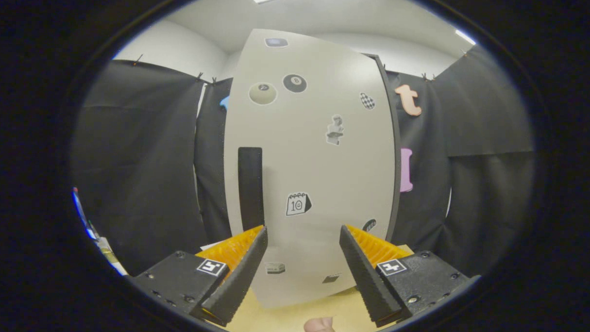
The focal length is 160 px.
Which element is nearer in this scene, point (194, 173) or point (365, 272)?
point (365, 272)

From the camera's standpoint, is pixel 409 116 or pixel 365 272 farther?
pixel 409 116

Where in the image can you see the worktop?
(295, 314)

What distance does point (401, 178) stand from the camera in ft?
2.574

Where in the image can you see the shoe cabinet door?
(320, 174)

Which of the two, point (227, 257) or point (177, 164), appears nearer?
point (227, 257)

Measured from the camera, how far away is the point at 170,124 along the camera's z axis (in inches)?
27.71

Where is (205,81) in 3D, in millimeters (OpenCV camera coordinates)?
(-688, -737, 865)

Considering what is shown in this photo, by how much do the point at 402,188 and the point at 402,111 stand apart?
554 mm

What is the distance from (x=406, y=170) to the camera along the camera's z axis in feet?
2.541

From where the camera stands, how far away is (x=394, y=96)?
765 mm

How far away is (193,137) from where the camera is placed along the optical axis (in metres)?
0.875

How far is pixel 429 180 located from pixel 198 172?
1.500 meters

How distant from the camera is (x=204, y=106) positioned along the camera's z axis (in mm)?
881

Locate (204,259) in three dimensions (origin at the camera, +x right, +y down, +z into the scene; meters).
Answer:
(-0.059, 0.069, 0.069)

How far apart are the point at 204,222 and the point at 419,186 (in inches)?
57.59

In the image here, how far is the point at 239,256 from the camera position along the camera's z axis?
9.2 cm

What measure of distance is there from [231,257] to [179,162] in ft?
3.217

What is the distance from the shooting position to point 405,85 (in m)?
0.723
